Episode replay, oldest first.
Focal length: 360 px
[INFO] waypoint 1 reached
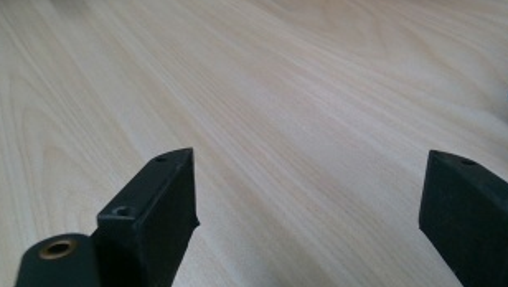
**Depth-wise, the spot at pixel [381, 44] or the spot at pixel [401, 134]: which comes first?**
The spot at pixel [401, 134]

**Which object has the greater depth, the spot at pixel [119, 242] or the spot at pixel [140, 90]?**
The spot at pixel [140, 90]

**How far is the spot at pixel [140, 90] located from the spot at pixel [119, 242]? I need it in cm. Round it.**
15 cm

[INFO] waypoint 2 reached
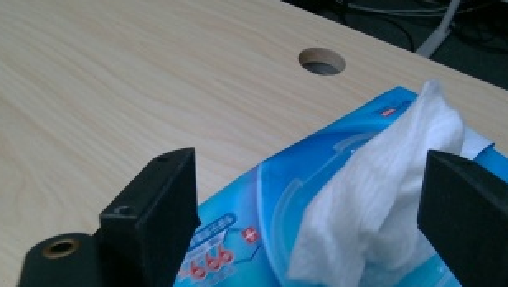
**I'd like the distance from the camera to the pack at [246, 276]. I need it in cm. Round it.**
14 cm

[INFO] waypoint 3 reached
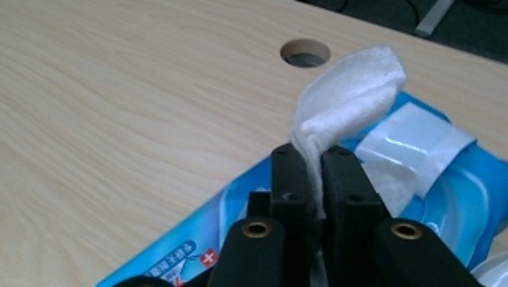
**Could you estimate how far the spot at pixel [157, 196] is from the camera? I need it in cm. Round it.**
25 cm

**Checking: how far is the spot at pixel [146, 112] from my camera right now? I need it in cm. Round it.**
31 cm

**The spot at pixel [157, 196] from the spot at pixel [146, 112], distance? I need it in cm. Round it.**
9 cm

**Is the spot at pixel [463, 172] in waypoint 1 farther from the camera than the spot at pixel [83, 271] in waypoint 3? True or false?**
False

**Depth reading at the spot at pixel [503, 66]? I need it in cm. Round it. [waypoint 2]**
170 cm

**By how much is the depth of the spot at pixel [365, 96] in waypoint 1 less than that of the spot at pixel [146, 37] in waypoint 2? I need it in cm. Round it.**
21 cm

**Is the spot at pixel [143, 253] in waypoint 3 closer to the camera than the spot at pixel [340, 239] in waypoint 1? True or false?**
False

